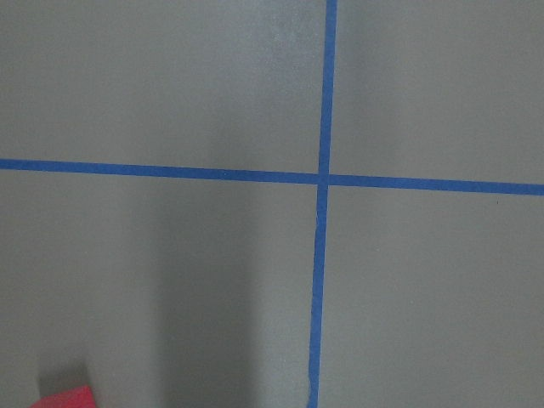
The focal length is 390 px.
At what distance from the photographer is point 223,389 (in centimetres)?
36.7

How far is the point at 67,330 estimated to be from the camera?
0.373 meters

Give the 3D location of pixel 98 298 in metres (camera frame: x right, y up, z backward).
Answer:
(-0.166, -0.092, -0.373)

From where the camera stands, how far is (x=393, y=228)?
14.44 inches

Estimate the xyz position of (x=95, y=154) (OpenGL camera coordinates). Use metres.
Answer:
(-0.170, 0.046, -0.378)

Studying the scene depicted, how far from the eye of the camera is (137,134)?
37.7 centimetres

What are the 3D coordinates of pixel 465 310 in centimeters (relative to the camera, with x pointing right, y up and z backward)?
(17.9, -10.0, -36.3)

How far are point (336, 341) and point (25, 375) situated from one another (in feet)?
0.974

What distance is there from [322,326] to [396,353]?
0.238ft

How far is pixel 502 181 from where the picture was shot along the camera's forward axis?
0.364m

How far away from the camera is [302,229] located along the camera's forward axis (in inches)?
14.54

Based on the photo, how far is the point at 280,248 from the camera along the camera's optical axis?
37.0 centimetres

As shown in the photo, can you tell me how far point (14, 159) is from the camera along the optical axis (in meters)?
0.380

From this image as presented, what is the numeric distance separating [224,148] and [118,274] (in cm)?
15.8

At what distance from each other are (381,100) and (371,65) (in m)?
0.035

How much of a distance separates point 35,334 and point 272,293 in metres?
0.230

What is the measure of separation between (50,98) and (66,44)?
0.180 feet

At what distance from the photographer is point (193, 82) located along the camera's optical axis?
37.6 cm
